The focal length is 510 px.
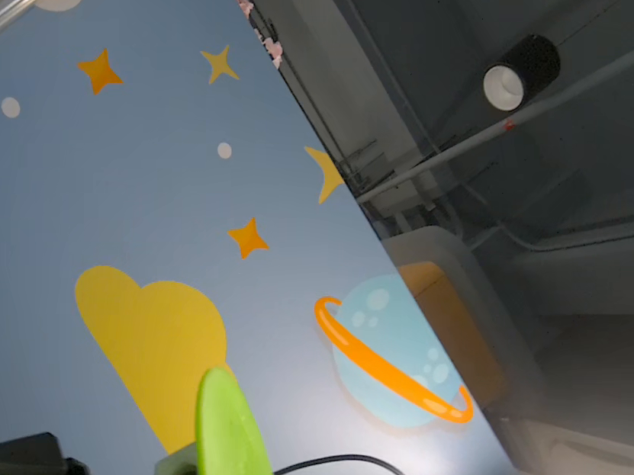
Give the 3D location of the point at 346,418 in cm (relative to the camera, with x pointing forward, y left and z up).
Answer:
(80.6, -4.6, -26.3)

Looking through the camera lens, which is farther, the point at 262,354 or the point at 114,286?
the point at 262,354

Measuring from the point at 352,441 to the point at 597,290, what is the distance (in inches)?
89.52

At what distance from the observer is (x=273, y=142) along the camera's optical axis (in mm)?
802

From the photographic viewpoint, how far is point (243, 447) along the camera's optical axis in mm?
146

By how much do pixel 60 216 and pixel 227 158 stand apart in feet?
0.832

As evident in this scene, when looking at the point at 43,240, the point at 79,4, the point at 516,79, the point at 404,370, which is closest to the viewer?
the point at 43,240

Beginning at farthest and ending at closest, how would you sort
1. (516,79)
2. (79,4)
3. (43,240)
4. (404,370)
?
1. (516,79)
2. (404,370)
3. (79,4)
4. (43,240)

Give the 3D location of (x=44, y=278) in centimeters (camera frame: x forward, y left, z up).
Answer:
(66.7, 38.2, -4.7)

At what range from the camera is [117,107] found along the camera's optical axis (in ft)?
2.383

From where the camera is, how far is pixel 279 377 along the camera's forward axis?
775 mm

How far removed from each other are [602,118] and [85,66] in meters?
2.736

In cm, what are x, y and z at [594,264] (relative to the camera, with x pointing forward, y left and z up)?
(269.7, -115.2, -15.0)

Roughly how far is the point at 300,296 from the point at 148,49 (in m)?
0.395

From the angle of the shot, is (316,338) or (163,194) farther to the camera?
(316,338)

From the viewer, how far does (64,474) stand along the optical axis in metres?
0.193

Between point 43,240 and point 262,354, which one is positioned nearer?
point 43,240

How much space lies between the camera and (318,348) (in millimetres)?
800

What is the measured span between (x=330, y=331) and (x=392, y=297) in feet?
0.351

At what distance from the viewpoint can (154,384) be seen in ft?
2.320

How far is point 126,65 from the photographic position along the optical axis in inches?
28.97

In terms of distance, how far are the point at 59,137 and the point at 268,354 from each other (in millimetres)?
422

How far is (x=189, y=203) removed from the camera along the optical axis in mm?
750
